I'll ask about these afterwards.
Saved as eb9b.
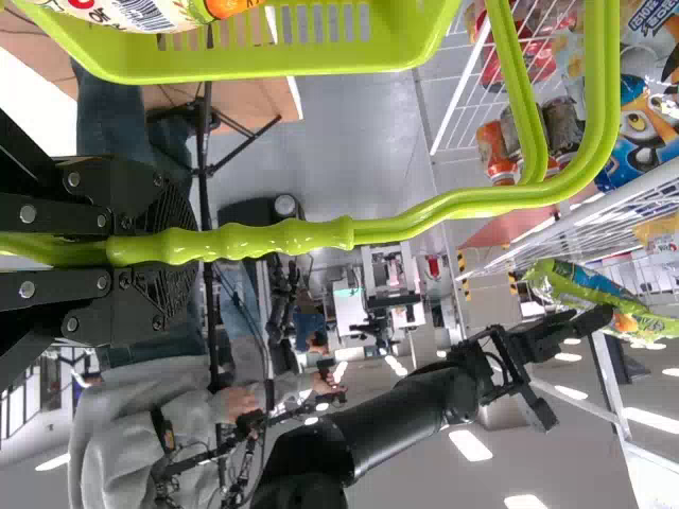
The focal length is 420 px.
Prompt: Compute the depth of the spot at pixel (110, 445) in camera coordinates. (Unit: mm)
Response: 1003

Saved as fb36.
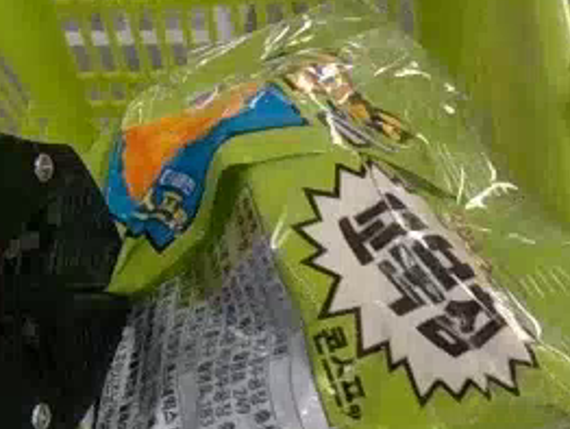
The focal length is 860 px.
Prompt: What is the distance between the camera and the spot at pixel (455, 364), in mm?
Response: 149

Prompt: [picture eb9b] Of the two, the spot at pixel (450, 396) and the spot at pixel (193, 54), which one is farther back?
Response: spot at pixel (450, 396)

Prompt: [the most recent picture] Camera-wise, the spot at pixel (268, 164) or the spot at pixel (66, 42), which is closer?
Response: spot at pixel (268, 164)

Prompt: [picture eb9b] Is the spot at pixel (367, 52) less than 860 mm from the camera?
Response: yes

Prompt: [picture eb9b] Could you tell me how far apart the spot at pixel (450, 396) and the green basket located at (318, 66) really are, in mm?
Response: 396

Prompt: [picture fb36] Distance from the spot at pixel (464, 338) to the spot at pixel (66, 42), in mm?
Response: 316

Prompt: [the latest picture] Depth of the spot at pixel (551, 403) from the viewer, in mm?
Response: 144

